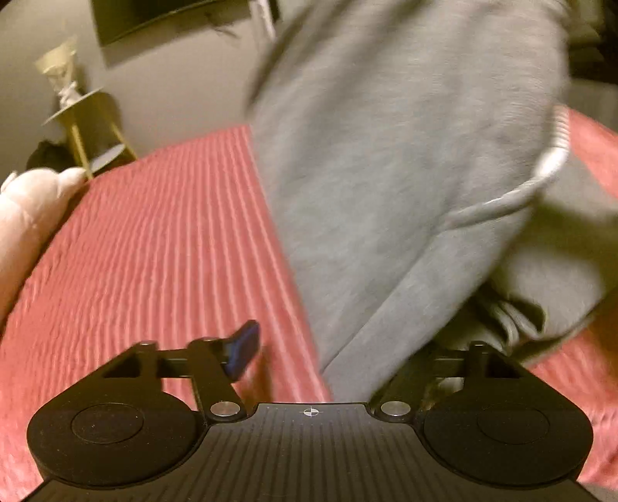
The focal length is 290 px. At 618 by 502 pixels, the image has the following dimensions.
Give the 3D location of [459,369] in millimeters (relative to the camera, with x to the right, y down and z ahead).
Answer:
(49, 38, 82)

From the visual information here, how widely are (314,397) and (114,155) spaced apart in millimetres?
1769

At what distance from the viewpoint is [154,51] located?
3.912 ft

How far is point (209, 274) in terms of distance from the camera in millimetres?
215

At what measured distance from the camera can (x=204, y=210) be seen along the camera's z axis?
10.98 inches

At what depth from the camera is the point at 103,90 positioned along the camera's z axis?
1.219 meters

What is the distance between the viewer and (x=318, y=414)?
0.062 meters

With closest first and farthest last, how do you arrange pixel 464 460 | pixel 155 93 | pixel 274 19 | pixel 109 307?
1. pixel 464 460
2. pixel 109 307
3. pixel 274 19
4. pixel 155 93

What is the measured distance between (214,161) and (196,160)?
41 millimetres

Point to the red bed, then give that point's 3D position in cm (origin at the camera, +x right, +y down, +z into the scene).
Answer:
[155,239], at (-15.6, -1.6, 25.8)

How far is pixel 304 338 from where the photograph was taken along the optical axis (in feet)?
0.549

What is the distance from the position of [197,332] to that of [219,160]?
26.6cm

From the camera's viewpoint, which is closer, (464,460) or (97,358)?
(464,460)

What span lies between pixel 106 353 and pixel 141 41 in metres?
1.842

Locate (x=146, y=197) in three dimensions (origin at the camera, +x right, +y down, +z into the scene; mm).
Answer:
(-217, -76, 330)

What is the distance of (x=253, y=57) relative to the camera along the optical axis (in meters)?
1.396

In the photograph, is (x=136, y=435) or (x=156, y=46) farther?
(x=156, y=46)

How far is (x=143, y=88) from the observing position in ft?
4.336
